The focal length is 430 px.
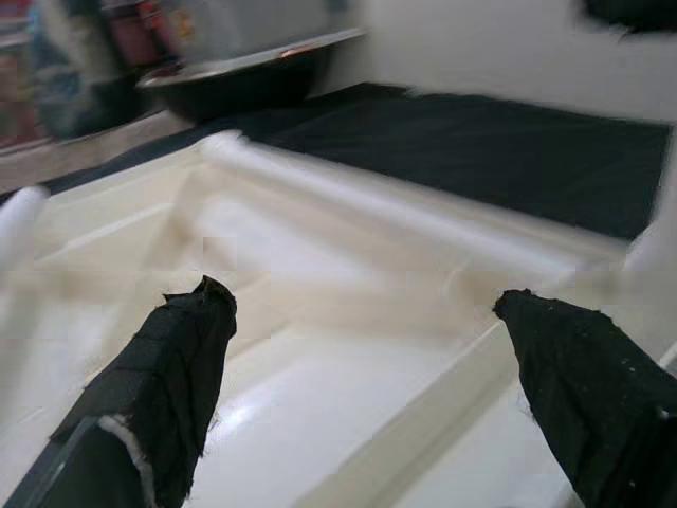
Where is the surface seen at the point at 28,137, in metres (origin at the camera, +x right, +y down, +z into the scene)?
(-0.631, -0.236, 0.861)

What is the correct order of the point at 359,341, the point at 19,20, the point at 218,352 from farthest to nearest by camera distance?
the point at 19,20 → the point at 359,341 → the point at 218,352

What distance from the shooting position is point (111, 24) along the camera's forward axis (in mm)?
890

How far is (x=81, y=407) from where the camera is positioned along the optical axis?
5.9 cm

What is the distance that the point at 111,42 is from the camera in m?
0.90

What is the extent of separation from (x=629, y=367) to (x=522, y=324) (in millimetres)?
29

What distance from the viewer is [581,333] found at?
0.07 meters

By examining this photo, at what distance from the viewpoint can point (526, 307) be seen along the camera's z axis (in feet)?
0.31

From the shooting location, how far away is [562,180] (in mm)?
342

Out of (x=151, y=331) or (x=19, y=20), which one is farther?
(x=19, y=20)

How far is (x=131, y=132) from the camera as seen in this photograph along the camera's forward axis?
93.3 centimetres

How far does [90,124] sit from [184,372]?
1001 mm

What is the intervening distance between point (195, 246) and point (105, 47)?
807 millimetres

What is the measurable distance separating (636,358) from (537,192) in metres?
0.29

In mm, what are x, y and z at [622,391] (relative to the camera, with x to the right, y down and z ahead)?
(42, 20, 64)

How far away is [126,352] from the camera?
0.223ft

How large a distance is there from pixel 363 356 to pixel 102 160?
3.034ft

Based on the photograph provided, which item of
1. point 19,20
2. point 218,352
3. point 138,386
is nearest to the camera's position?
point 138,386

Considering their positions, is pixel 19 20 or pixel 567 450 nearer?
pixel 567 450

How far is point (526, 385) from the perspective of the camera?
9.3 centimetres

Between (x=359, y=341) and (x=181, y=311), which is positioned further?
(x=359, y=341)

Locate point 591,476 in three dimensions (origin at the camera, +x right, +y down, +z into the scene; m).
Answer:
(0.041, 0.036, 0.070)

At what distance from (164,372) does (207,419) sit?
24 millimetres
